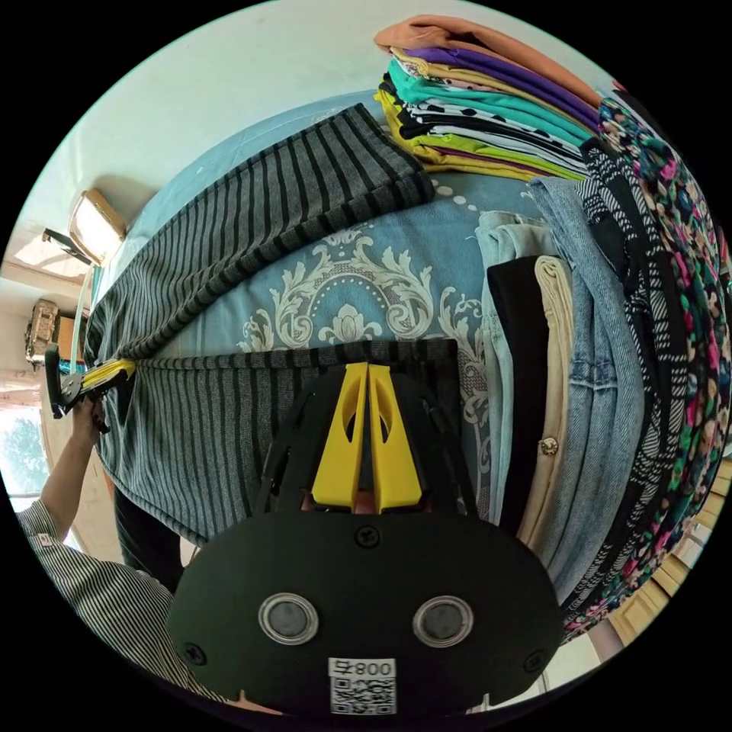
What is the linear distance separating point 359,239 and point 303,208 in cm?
7.7

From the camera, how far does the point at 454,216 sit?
159 millimetres

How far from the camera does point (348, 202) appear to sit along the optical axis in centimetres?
15.4

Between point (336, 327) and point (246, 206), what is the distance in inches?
8.57

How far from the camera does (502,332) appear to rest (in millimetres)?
128

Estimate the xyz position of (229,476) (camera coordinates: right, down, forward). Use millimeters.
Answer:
(-145, 106, 180)

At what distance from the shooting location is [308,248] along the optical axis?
18.1cm

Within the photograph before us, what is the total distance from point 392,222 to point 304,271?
9.4cm

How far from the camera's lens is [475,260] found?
154mm

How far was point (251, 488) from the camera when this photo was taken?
17.5 centimetres

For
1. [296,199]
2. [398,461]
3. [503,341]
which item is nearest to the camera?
[398,461]

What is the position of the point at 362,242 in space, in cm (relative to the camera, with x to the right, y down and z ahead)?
(-0.6, -12.0, 17.3)

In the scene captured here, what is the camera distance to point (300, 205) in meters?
0.178

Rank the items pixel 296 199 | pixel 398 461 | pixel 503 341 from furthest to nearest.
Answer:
pixel 296 199, pixel 503 341, pixel 398 461

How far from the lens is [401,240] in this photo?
16.7 centimetres

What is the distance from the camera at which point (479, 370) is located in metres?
0.151

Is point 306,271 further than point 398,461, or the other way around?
point 306,271

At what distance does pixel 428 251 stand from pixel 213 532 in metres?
0.395

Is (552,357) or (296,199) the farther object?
(296,199)

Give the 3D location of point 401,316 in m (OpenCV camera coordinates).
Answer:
(0.025, -0.046, 0.163)

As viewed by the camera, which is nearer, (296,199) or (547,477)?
(547,477)

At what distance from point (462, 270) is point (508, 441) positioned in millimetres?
139

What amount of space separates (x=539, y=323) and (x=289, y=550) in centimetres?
14.3
